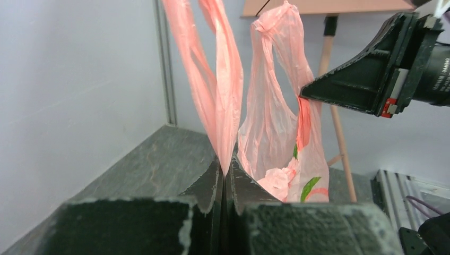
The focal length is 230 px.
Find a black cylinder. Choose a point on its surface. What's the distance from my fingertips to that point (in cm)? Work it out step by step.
Where the fingertips would meet: pixel (225, 156), depth ≈ 14.9 cm
Black cylinder: pixel (432, 93), depth ≈ 22.2 cm
Ahead = object depth − fingertip depth = 22.2 − 14.9 = 7.3 cm
Right of the fingertips ≈ 20.0 cm
Down from the fingertips ≈ -5.3 cm
Straight-line distance = √(ahead² + right² + down²) = √(7.3² + 20.0² + (-5.3)²) = 21.9 cm
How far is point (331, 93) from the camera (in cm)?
26.1
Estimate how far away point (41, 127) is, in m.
0.47
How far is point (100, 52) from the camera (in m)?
0.56
